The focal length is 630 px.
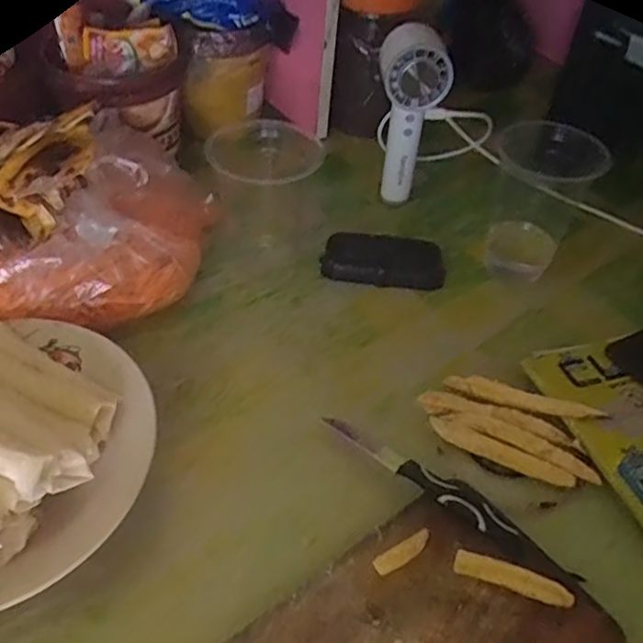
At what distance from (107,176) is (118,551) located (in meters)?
0.272

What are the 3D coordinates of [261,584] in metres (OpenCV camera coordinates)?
(-0.035, 0.154, 0.370)

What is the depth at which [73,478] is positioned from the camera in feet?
1.182

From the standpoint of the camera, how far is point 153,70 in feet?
1.869

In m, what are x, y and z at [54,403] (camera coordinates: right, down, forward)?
(-0.166, 0.051, 0.393)

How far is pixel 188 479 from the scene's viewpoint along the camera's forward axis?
0.411 metres

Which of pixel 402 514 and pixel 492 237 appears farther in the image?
pixel 492 237

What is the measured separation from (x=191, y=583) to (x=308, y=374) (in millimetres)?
167

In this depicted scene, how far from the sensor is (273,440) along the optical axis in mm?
430

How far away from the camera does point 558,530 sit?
405mm

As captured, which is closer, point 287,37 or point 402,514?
point 402,514

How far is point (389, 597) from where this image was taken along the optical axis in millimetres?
352

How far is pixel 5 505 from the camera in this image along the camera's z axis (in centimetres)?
32.9

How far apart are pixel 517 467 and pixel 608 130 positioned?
50.3 cm

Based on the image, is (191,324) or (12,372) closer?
(12,372)

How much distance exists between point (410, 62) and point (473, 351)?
0.817 feet

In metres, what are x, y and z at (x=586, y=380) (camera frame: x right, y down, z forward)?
(0.200, 0.045, 0.478)

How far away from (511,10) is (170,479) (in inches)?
33.36

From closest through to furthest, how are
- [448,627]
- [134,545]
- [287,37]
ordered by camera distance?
1. [448,627]
2. [134,545]
3. [287,37]

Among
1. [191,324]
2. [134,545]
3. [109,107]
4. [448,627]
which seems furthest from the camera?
[109,107]

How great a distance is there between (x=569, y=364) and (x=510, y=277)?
0.108m

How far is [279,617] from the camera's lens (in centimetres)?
34.4

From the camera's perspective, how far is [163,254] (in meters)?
0.496
